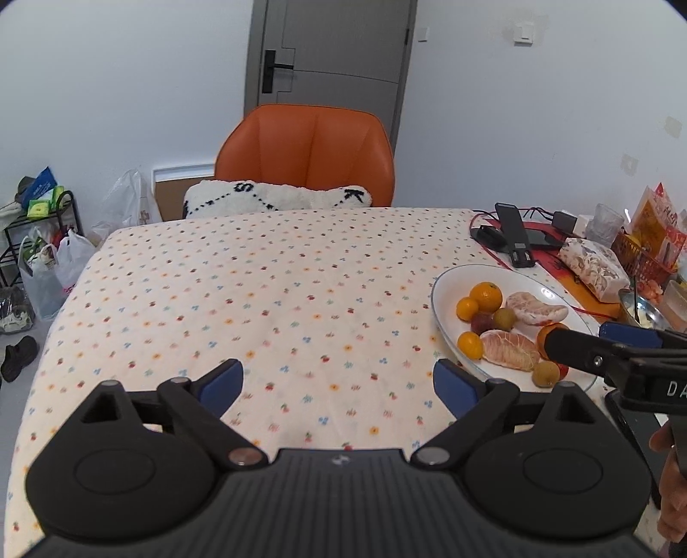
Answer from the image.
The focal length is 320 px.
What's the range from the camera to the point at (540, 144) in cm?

87.0

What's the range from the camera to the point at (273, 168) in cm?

81.6

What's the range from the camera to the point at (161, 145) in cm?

134.0

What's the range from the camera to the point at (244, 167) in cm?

77.9

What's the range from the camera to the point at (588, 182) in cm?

72.8

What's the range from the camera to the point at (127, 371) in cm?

23.0

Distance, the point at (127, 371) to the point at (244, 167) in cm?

67.8

